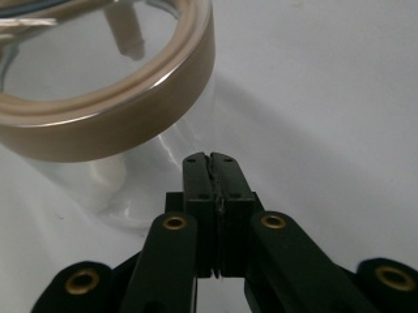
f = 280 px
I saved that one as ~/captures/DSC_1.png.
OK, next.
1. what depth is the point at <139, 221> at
Roughly 139 millimeters
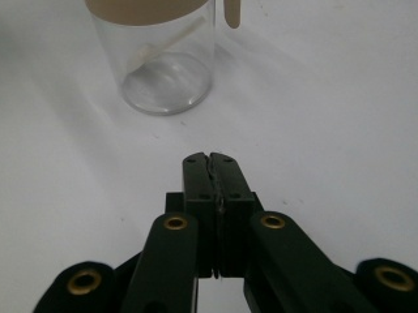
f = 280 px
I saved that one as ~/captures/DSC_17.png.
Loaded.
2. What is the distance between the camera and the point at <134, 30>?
Roughly 154 millimeters
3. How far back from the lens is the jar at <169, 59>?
Roughly 173 millimeters
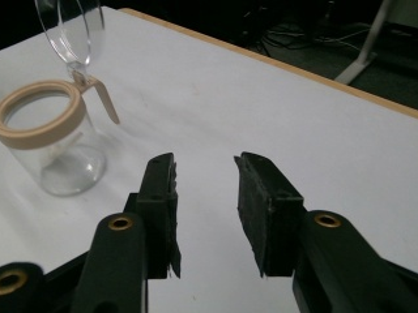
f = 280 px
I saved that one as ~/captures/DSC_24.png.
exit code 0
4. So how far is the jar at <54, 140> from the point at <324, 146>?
Roughly 280 millimeters
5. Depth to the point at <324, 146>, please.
Roughly 332 millimeters
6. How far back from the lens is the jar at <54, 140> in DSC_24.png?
Roughly 227 millimeters
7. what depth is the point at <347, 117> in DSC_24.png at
Roughly 365 millimeters
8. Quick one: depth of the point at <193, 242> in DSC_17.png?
Roughly 63 millimeters
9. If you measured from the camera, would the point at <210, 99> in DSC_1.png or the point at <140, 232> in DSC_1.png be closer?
The point at <140, 232> in DSC_1.png
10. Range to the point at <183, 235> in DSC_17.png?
Roughly 65 millimeters
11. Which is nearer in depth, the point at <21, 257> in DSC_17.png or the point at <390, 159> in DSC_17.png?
The point at <21, 257> in DSC_17.png
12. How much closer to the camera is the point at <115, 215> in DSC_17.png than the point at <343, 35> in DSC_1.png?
35 millimeters
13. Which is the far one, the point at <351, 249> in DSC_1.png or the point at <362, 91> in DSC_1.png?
The point at <362, 91> in DSC_1.png
